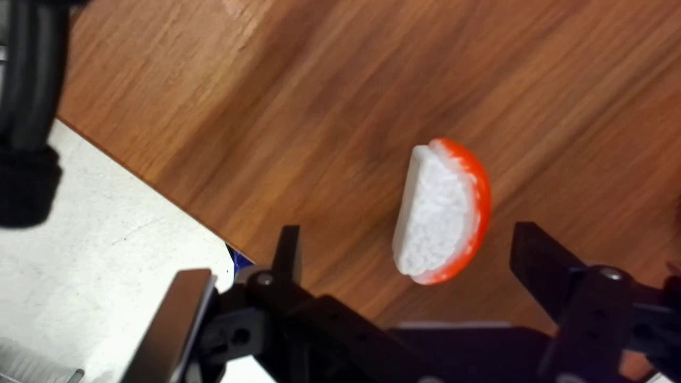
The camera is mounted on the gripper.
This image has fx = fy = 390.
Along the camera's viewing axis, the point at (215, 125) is 6.3 in out.
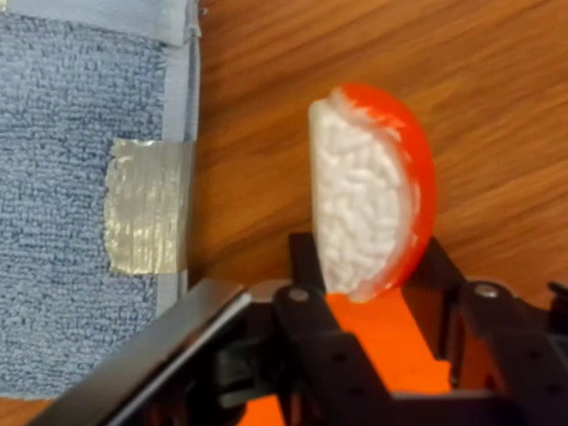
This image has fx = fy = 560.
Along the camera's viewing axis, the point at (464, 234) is 8.8 in out.
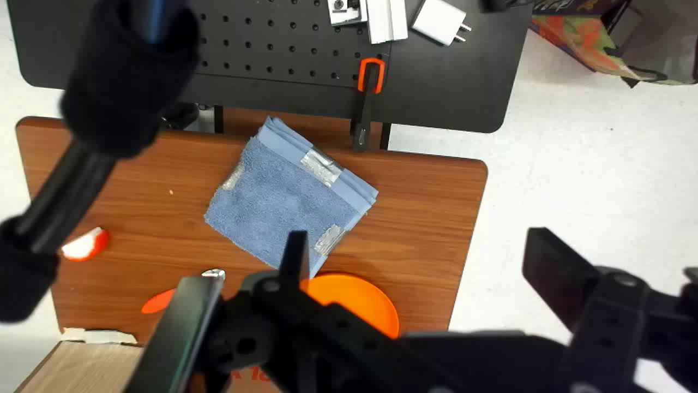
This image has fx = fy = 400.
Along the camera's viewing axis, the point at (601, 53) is 33.4 in out.
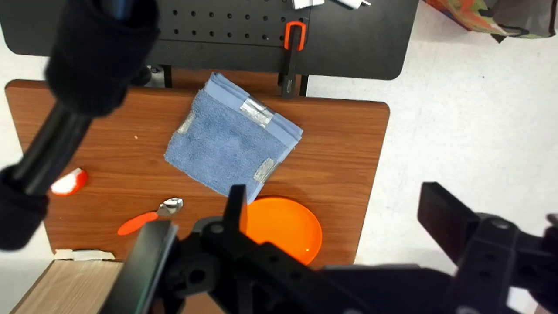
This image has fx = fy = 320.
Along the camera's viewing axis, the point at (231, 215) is 4.9 in out.
